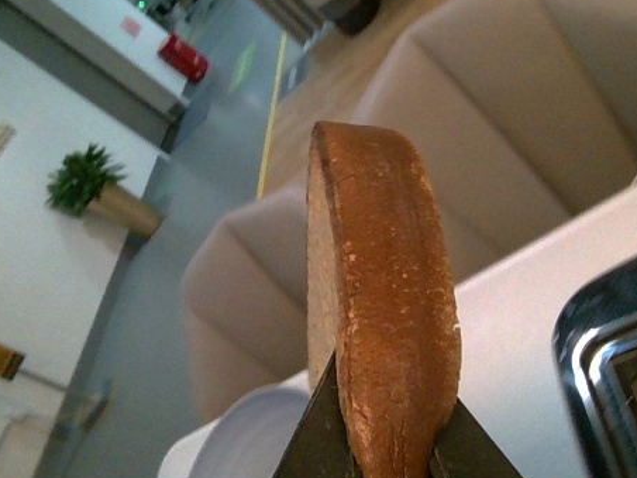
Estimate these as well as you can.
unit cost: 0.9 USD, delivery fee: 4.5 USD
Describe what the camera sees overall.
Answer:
A piece of bread with a brown crust is held up close by dark gripper fingers at the bottom of the frame. Behind it are a white table with a pale round dish and a shiny black-edged object, plus beige padded seating. The blurry background shows a grey floor with a yellow line and a potted plant by a white wall.
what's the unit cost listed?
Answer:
The unit cost is 0.9 USD.
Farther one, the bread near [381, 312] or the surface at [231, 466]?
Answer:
the surface at [231, 466]
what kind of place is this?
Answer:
Indoors, by a white table and beige seating
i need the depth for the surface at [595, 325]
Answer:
32.6 cm
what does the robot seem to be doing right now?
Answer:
It seems to be holding a piece of bread above or beside a white table.
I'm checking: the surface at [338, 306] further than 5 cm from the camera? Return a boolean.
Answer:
true
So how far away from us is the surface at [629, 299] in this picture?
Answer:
31.6 cm
